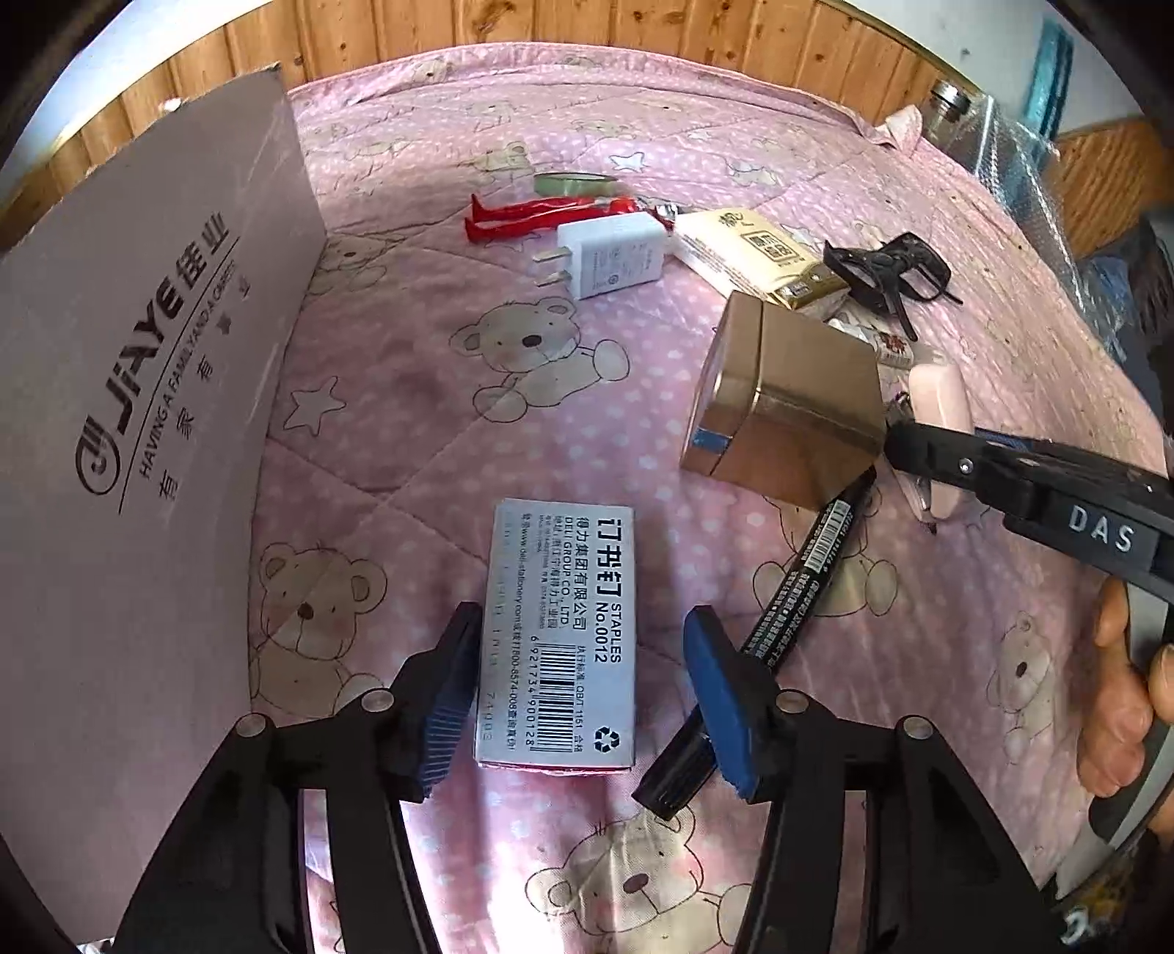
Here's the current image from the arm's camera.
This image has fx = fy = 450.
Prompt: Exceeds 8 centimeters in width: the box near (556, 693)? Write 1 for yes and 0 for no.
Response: 0

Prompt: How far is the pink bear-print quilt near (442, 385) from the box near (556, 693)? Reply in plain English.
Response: Measured point to point, the pink bear-print quilt near (442, 385) and the box near (556, 693) are 11.4 centimeters apart.

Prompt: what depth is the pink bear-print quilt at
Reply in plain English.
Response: The photo places the pink bear-print quilt at a depth of 15.6 centimeters.

